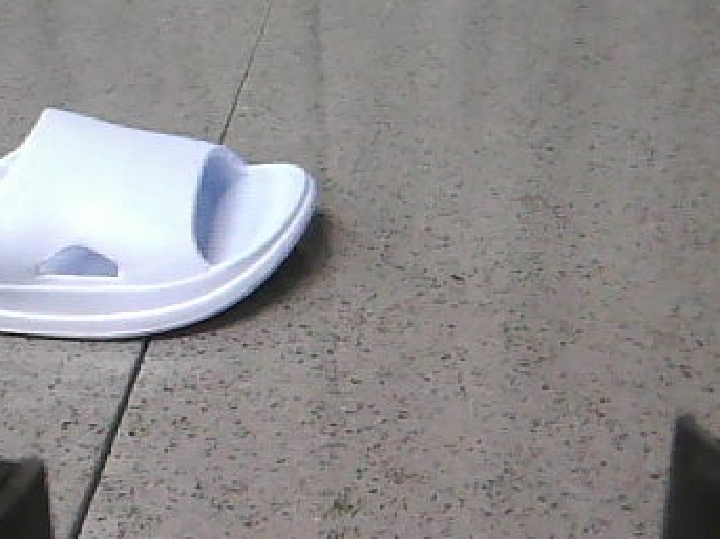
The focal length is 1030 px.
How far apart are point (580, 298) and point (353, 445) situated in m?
0.124

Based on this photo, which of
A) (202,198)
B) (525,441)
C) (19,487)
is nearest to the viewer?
(19,487)

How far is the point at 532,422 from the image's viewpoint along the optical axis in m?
0.370

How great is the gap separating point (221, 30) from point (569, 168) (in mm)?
268

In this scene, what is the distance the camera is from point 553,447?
0.361 metres

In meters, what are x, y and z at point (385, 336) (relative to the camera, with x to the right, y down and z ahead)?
(0.010, 0.027, 0.411)

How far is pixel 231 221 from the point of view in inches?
17.51

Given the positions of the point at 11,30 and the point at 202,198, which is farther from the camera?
the point at 11,30

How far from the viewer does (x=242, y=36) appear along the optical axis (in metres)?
0.655

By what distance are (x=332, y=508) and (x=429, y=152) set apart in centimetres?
24.0

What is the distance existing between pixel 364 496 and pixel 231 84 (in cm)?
32.2

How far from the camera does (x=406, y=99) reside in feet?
1.901

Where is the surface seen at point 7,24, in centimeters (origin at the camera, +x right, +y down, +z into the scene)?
(-23.4, -16.3, 67.9)

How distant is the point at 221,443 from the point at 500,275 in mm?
146

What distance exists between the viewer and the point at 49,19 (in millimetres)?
685

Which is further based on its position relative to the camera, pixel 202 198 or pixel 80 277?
pixel 202 198

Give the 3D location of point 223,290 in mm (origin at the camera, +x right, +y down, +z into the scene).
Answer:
(-54, 8, 407)

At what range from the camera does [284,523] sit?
1.100 ft

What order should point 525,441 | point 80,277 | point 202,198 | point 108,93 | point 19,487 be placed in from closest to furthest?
point 19,487 < point 525,441 < point 80,277 < point 202,198 < point 108,93

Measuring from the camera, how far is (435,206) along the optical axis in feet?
1.600

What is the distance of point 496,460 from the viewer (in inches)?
14.01

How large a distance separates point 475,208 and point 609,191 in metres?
0.066
